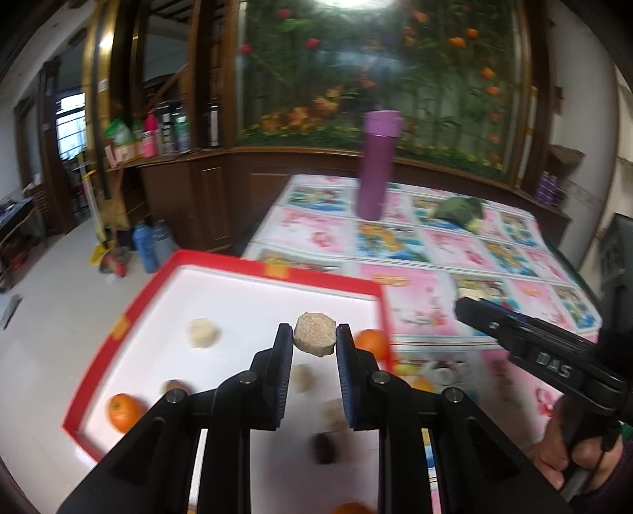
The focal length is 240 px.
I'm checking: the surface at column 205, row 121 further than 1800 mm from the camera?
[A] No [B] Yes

[A]

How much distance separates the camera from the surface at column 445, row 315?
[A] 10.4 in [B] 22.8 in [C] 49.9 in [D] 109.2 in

[A]

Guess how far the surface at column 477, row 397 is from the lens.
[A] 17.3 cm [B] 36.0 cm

[A]

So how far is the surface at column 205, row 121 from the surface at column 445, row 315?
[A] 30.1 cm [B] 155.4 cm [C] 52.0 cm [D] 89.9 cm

[B]

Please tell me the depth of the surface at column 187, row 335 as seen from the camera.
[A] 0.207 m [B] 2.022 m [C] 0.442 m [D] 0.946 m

[A]

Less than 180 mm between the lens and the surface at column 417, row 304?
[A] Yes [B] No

[B]

